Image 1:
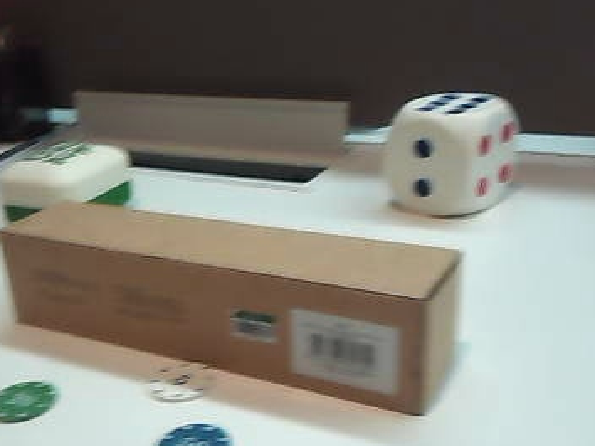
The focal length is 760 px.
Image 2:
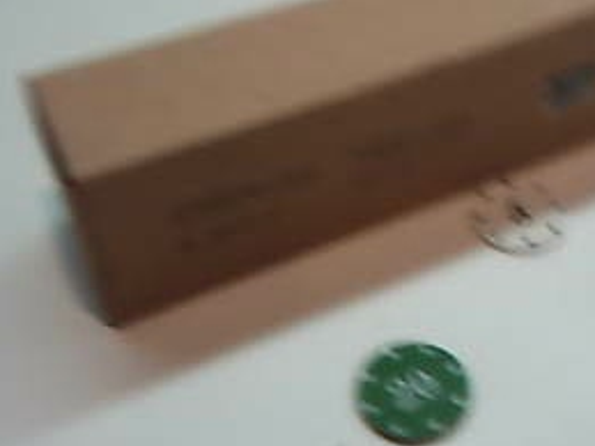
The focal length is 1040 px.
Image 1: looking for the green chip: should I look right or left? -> left
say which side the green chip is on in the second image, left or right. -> right
